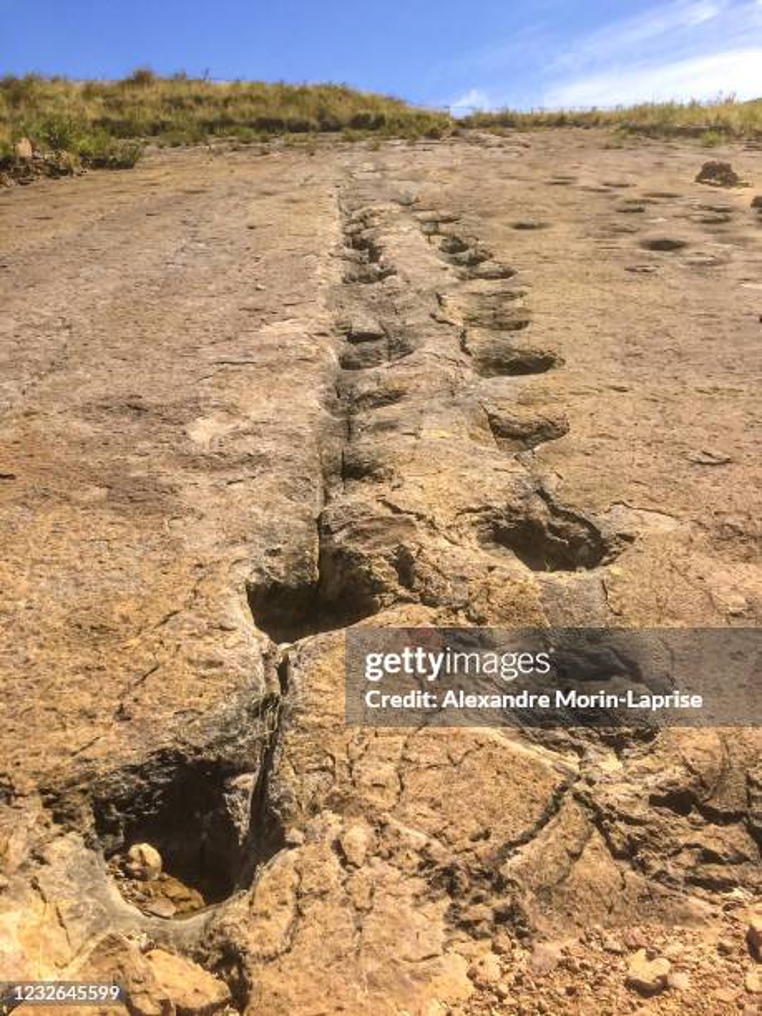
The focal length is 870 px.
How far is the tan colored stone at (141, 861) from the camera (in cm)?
128.1
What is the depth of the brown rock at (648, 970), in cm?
105.6
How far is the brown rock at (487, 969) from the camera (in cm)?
106.6
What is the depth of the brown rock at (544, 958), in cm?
108.4
